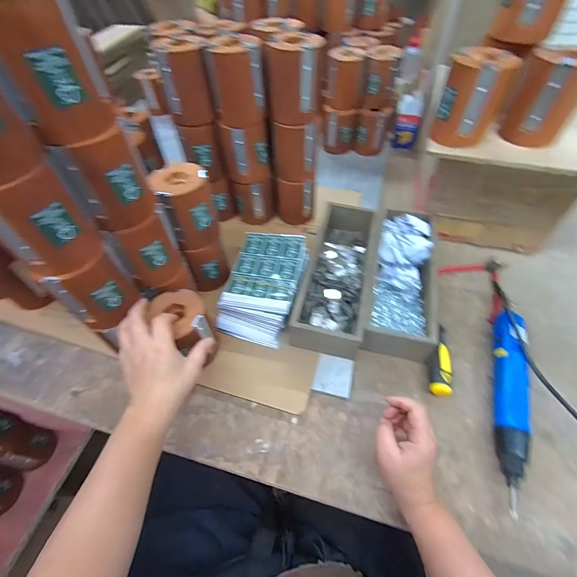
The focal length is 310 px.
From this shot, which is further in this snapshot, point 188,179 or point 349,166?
point 349,166

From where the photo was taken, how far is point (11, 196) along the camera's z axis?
0.824 ft

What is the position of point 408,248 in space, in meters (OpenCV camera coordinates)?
(0.197, -0.065, 0.503)

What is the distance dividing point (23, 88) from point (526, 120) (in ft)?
1.872

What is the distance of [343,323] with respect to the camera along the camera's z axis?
1.505ft

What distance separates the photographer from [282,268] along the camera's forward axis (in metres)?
0.497

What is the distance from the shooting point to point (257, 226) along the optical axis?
25.82 inches

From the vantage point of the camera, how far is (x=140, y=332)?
349 millimetres

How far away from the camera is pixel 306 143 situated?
0.519m

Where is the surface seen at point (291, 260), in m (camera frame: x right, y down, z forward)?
(0.005, -0.046, 0.505)

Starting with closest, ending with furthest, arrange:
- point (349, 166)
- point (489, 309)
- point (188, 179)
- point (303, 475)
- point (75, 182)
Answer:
1. point (75, 182)
2. point (303, 475)
3. point (188, 179)
4. point (489, 309)
5. point (349, 166)

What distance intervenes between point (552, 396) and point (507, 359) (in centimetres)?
6.3

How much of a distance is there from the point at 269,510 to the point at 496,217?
0.627 meters

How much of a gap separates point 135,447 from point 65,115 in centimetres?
31.2

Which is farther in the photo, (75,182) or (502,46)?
(502,46)

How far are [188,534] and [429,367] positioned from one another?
38.6cm

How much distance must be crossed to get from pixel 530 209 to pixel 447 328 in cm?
26.7

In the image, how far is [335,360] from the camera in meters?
0.464

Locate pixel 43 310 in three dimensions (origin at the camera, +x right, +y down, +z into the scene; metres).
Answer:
(-0.418, 0.037, 0.523)

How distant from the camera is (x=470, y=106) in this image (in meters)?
0.406

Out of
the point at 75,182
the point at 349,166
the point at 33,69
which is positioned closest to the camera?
the point at 33,69

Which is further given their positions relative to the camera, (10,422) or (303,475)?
(10,422)

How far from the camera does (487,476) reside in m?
0.373
